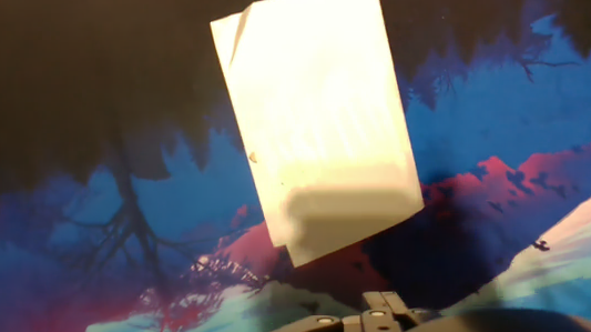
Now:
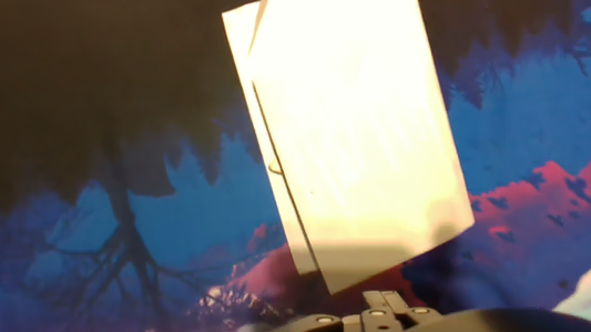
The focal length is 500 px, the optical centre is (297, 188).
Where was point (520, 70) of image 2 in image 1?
[471, 76]
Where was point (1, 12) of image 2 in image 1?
[20, 19]
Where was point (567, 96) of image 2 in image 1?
[512, 99]
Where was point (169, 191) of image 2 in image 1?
[165, 175]
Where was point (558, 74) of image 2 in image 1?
[505, 80]
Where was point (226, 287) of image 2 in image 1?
[213, 255]
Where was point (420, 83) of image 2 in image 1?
[382, 87]
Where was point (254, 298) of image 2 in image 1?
[236, 265]
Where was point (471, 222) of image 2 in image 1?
[421, 208]
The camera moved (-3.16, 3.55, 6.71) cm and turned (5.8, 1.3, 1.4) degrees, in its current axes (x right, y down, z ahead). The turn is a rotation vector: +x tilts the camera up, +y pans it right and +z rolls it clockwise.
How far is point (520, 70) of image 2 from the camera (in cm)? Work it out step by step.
Match in image 1: (471, 76)
Lens distortion: small
With the camera's turn undone = (471, 76) rotated by (-5.8, -1.3, -1.4) degrees = (453, 125)
Disparity in x = 453 - 520 = -67 px
Pixels from centre = 453 - 297 = 156 px
Depth = (focal length × move right - pixels from centre × move ahead) / disparity = (500 × (-3.16) - 156 × 6.71) / (-67) = (-1580 - 1046.76) / (-67) = -2626.76 / (-67) = 39.2 cm
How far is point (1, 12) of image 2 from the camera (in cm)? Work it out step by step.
Match in image 1: (20, 19)
Lens distortion: small
With the camera's turn undone = (20, 19) rotated by (-5.8, -1.3, -1.4) degrees = (10, 79)
Disparity in y = 79 - 12 = 67 px
Pixels from centre = 79 - 188 = -109 px
Depth = (focal length × move down - pixels from centre × move ahead) / disparity = (500 × 3.55 - (-109) × 6.71) / 67 = (1775 - (-731.39)) / 67 = 2506.39 / 67 = 37.4 cm
